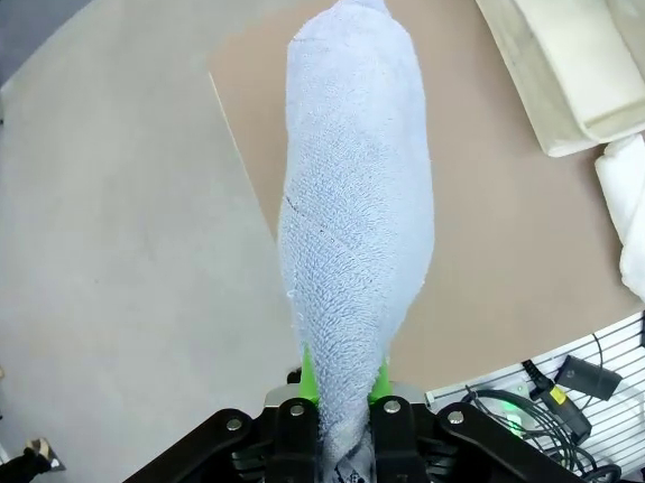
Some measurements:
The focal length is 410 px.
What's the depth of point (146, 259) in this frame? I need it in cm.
Looks like 162.7cm.

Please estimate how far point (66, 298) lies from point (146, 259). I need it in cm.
About 61.5cm.

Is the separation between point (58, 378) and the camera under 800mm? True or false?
false

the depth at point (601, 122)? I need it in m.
I'd say 0.416m.

